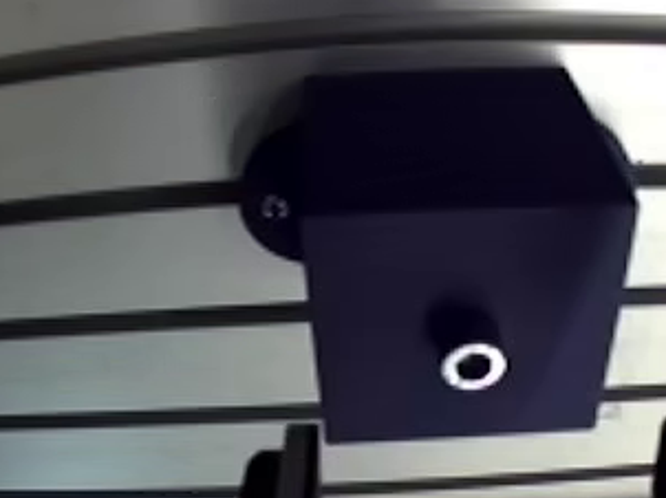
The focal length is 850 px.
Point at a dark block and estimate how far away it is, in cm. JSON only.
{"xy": [470, 203], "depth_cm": 17.9}
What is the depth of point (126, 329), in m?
0.296
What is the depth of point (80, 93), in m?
0.231
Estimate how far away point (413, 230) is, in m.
0.180
